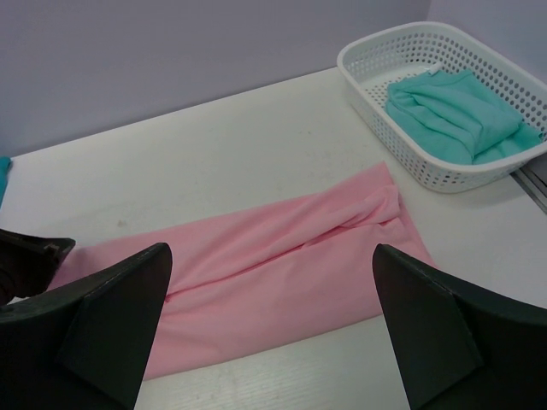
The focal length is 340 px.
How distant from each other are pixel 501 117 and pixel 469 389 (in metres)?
0.578

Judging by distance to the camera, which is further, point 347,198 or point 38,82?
point 38,82

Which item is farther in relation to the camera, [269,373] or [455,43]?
[455,43]

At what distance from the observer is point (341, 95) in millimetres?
673

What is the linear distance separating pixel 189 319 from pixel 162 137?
37.9cm

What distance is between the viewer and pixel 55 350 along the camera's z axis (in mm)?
73

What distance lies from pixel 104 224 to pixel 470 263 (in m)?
0.564

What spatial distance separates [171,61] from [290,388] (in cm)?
58.5

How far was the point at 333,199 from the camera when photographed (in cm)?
51.5

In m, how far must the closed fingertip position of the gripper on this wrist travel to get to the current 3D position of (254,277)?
0.329

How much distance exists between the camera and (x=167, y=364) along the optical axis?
1.376 ft

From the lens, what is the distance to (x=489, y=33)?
0.566m

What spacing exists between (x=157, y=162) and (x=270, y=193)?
23.5 centimetres

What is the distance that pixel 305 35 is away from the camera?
66.1 cm

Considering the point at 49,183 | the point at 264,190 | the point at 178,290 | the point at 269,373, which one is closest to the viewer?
the point at 269,373

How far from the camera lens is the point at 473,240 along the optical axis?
18.16 inches

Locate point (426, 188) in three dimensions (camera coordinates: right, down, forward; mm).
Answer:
(241, -24, 520)

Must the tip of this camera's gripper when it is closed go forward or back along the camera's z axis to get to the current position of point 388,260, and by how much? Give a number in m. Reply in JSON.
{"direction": "back", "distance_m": 0.022}

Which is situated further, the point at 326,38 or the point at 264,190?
the point at 326,38

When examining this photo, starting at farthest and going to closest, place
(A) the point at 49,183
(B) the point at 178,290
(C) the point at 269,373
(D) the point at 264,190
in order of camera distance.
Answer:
(A) the point at 49,183 > (D) the point at 264,190 > (B) the point at 178,290 > (C) the point at 269,373

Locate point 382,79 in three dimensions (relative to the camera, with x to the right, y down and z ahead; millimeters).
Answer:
(223, -249, 673)

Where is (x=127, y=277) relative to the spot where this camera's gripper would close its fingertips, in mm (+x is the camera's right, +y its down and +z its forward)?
(-43, 5, -42)

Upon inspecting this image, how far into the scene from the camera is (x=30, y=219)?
598mm

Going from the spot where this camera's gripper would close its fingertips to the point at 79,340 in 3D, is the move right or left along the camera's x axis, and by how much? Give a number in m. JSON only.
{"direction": "left", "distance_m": 0.044}

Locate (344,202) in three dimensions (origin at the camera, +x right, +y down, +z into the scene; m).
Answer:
(0.109, -0.002, 0.509)

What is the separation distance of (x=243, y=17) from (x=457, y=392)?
65.5 centimetres

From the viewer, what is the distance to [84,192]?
617 mm
